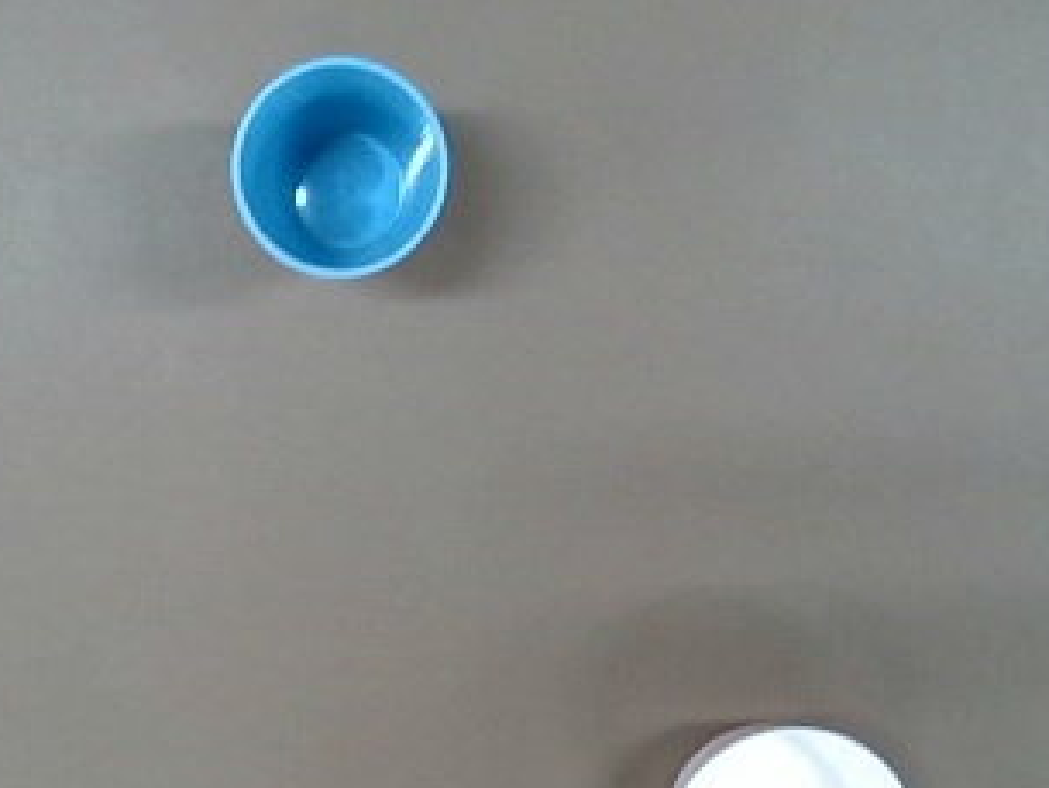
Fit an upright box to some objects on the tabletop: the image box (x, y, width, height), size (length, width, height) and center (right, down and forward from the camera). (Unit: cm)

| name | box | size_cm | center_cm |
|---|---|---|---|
| blue cup | [230, 55, 221, 224] | [8.7, 8.4, 6.4] | [-7.8, -9.6, 58.0] |

